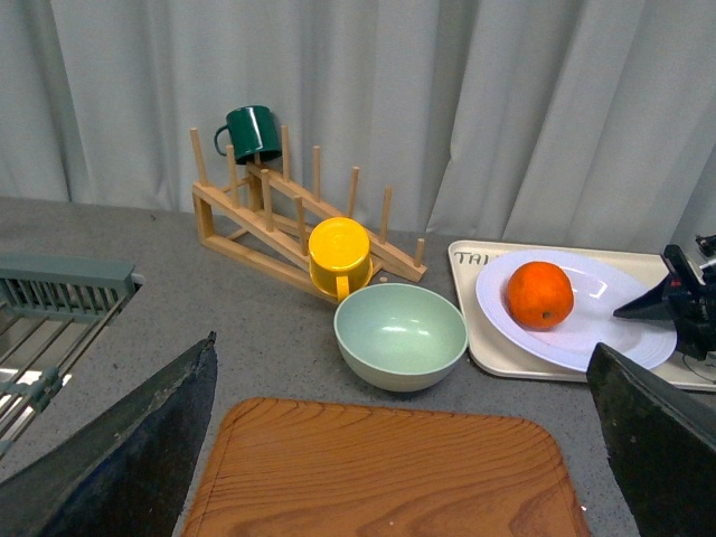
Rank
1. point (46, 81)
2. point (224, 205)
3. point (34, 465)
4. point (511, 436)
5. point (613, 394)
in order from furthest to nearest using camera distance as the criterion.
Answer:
point (46, 81), point (224, 205), point (511, 436), point (613, 394), point (34, 465)

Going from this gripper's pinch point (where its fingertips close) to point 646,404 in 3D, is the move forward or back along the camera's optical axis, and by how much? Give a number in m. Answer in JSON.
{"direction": "back", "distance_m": 0.022}

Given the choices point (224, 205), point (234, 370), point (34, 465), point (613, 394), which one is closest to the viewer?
point (34, 465)

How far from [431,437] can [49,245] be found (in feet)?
2.009

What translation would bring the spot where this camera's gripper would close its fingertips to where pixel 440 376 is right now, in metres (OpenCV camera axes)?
(0.069, 0.078, 0.324)

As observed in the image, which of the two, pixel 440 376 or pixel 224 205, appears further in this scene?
pixel 224 205

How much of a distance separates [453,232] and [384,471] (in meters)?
0.462

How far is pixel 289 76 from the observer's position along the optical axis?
0.621m

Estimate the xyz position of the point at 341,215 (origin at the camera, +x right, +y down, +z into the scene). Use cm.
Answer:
(-2.3, -9.0, 66.9)

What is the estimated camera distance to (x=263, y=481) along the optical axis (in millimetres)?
359

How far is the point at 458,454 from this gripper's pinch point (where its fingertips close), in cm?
33.2

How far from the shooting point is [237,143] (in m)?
0.647

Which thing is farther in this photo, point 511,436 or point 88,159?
point 88,159

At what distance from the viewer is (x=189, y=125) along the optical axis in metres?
0.677

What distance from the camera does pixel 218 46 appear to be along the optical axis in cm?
61.3

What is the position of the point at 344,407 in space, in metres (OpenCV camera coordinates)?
(-0.013, 0.126, 0.426)

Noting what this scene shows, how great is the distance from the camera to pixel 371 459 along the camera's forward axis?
0.383m

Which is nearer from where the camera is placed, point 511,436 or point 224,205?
point 511,436

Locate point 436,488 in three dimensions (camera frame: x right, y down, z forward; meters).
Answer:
(0.065, 0.175, 0.366)

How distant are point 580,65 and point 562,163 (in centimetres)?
13.5

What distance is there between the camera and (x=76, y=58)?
61.6 centimetres

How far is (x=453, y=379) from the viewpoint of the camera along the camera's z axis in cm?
48.2

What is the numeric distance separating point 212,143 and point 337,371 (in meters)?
0.424

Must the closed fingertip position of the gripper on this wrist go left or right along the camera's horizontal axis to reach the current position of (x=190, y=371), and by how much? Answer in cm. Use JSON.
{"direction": "left", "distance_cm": 4.2}

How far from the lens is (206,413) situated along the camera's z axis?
0.093 metres

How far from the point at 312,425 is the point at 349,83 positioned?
1.501 ft

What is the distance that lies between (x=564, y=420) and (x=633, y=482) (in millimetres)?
408
